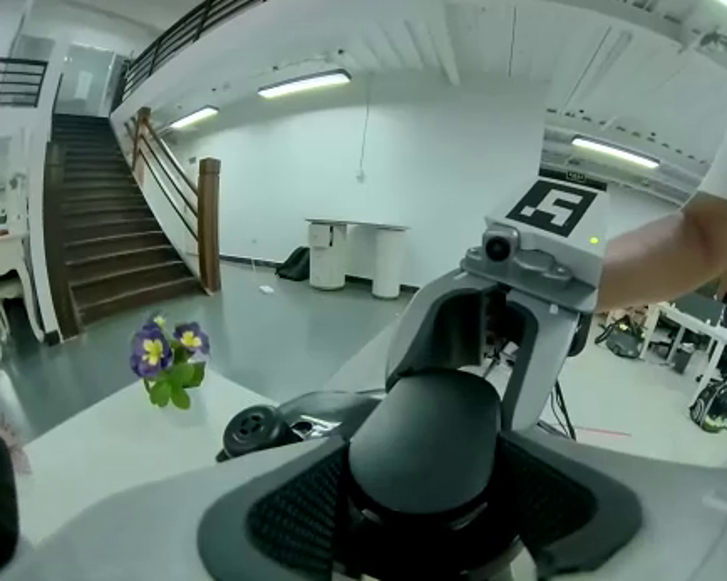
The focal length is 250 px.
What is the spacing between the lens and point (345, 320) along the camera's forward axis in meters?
2.07

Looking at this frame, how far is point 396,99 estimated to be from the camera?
259.2cm

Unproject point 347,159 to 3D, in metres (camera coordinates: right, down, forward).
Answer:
(-0.231, -1.597, 2.995)

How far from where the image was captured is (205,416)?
322 mm

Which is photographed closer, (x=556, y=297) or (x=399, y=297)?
(x=556, y=297)

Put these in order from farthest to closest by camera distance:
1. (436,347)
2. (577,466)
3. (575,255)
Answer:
(436,347) → (575,255) → (577,466)

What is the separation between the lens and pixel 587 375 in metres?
1.67

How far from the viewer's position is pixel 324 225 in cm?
266.7

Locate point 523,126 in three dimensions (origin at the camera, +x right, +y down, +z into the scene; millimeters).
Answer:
(1566, -1777, 2082)

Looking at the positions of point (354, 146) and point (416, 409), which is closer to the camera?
point (416, 409)

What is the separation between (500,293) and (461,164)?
9.207 feet

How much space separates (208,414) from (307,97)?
12.921 ft

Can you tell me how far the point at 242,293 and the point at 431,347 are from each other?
273.6 centimetres

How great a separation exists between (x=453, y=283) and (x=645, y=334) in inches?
146.50

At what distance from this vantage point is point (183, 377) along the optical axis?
0.25 m

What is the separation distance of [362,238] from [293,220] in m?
1.09

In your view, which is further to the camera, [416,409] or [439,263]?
[439,263]

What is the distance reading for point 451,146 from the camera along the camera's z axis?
8.044ft

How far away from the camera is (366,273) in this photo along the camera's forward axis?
3146 mm

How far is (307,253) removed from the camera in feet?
10.91

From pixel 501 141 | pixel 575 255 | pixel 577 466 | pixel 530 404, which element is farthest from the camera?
pixel 501 141

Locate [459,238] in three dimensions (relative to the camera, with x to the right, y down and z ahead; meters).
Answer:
(1.030, -0.585, 2.606)

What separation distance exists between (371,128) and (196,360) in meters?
3.23
